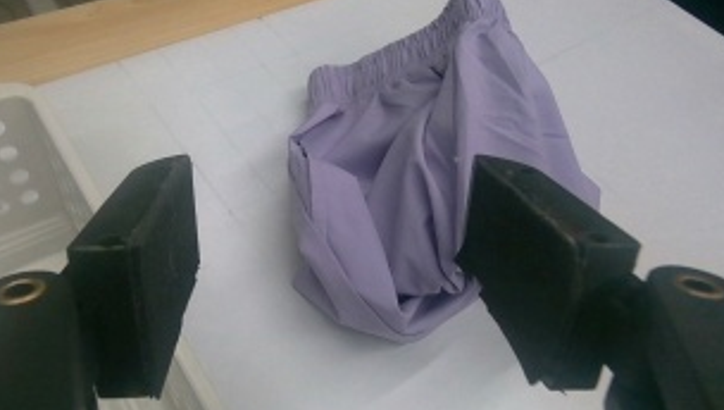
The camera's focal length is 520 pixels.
Question: At what distance from the camera does the spot at pixel column 198, row 39 appear (centimetres)? Format: JSON
Answer: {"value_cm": 38.4}

Question: Camera-to-spot at pixel column 70, row 39 range (centimetres)? Format: JSON
Answer: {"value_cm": 37.9}

Question: distance the spot at pixel column 70, row 39 and the spot at pixel column 129, row 51
Give it in centimetres. Format: JSON
Answer: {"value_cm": 4.7}

Question: Let me check the distance from the spot at pixel column 379, row 258 to the spot at pixel column 246, row 206. Give it in centimetres. Format: JSON
Answer: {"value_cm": 9.8}

Question: Who's farther from the camera here, the spot at pixel column 246, row 206 or the spot at pixel column 379, row 258? Format: JSON
Answer: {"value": "spot at pixel column 246, row 206"}

Question: How far is the spot at pixel column 641, row 227 from me, looking through this camera (centimetres)? Format: JSON
Answer: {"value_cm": 37.1}

Question: Distance of the spot at pixel column 129, row 51 from the lens (centimetres)? Format: JSON
Answer: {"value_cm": 38.5}

Question: How far does the camera sit from the spot at pixel column 684, row 156 (centimetres)? Format: JSON
Answer: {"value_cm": 43.0}

